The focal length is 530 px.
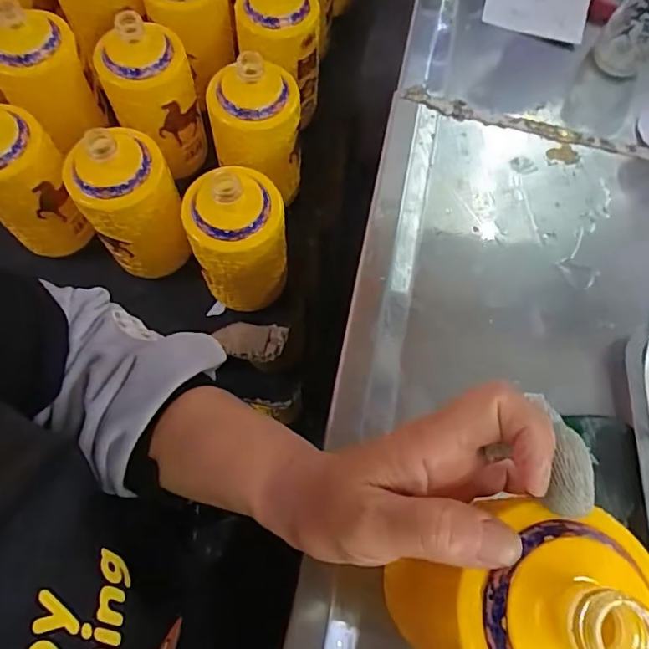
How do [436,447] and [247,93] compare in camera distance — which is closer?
[436,447]

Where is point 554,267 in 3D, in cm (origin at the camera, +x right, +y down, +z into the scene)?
(18.9, -4.7, 43.9)

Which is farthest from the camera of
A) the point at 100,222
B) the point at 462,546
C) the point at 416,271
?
the point at 100,222

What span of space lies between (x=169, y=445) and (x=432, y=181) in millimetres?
310

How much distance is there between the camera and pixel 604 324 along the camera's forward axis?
41.8 centimetres

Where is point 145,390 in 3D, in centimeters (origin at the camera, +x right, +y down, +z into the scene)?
(-9.9, 3.6, 29.6)

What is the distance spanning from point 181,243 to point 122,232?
0.07m

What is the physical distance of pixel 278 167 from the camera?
54.6cm

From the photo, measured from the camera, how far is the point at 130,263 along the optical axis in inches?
22.16

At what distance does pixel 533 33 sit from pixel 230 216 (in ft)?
1.20

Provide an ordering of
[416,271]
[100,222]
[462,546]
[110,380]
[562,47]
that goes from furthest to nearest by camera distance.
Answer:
[562,47] → [100,222] → [416,271] → [110,380] → [462,546]

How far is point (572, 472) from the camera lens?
0.674 ft

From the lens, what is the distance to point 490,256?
0.44 metres

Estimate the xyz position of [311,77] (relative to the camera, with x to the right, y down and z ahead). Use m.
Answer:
(-0.015, -0.278, 0.598)

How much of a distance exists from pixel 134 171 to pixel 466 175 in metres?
0.29

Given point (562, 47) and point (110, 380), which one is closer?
point (110, 380)

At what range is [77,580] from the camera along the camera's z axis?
243 millimetres

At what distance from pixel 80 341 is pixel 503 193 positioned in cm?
35.7

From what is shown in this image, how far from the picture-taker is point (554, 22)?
20.70 inches

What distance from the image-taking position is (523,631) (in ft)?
0.63

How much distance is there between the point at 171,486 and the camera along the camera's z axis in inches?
11.92

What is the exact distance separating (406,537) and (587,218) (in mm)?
366

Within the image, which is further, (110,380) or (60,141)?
(60,141)
